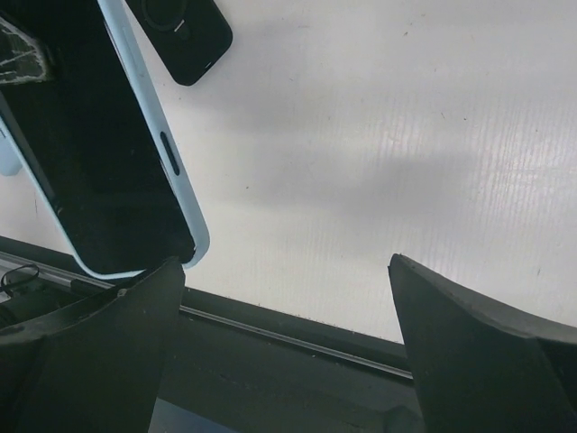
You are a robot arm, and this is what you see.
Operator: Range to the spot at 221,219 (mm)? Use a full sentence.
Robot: The depth of the spot at 221,219 is 364 mm.
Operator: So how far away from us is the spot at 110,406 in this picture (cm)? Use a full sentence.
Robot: The spot at 110,406 is at a depth of 8.8 cm.
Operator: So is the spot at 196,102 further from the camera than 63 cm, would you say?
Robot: no
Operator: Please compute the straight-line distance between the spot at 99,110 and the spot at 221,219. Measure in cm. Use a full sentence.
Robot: In the real scene, the spot at 99,110 and the spot at 221,219 are separated by 22.3 cm, point to point.
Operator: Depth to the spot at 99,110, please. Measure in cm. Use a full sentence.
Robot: From the lens, the spot at 99,110 is about 14.5 cm away.
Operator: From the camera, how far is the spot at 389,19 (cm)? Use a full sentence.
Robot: The range from the camera to the spot at 389,19 is 26.8 cm.
